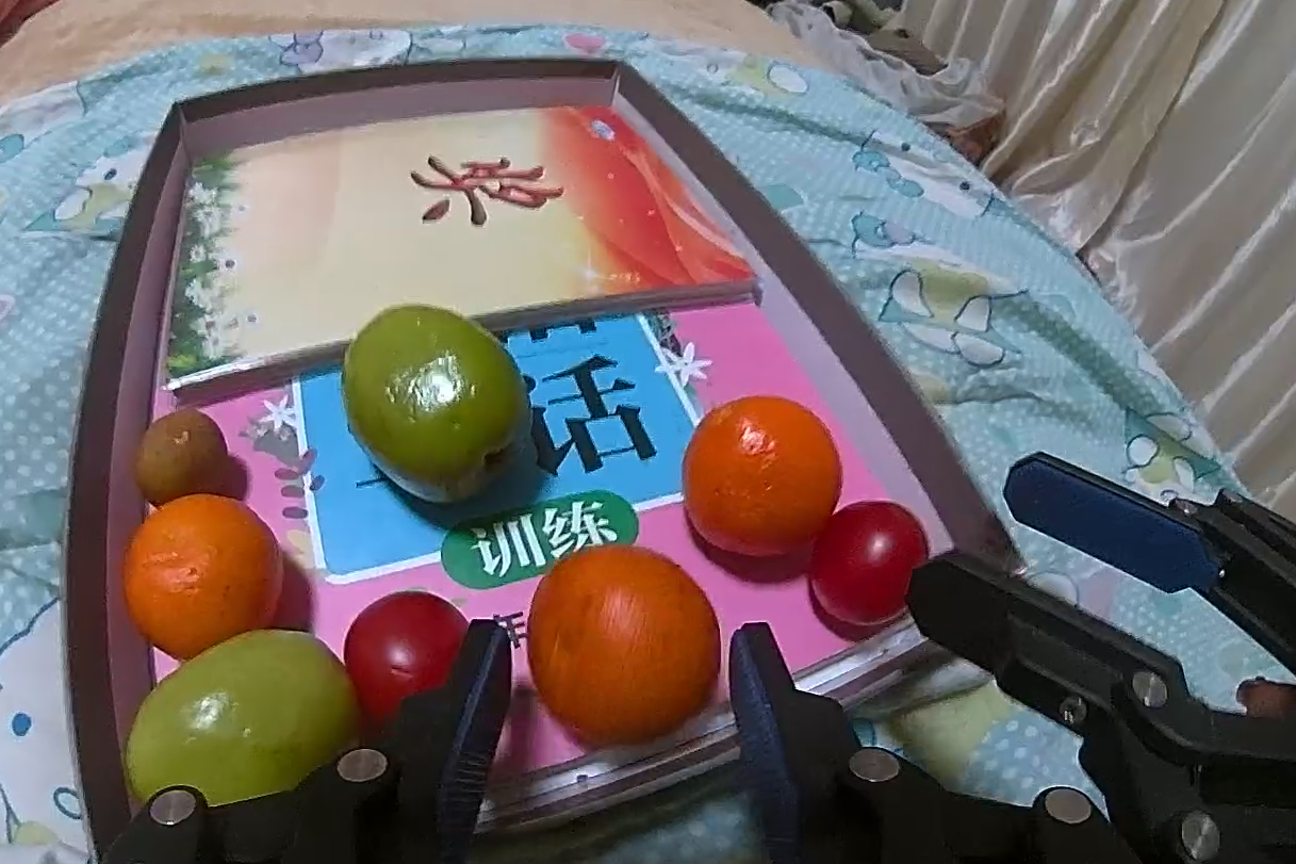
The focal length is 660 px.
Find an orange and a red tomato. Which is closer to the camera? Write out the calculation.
Orange: pixel (203, 567), depth ~ 11.2 cm
Red tomato: pixel (866, 552), depth ~ 15.0 cm
Comparison: 11.2 < 15.0
Answer: orange
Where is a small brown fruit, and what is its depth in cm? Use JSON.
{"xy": [180, 456], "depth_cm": 13.0}
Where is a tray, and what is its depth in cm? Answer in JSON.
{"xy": [801, 340], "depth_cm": 22.0}
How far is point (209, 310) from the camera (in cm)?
17.2
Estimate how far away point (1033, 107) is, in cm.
105.1
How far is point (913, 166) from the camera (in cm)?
35.5
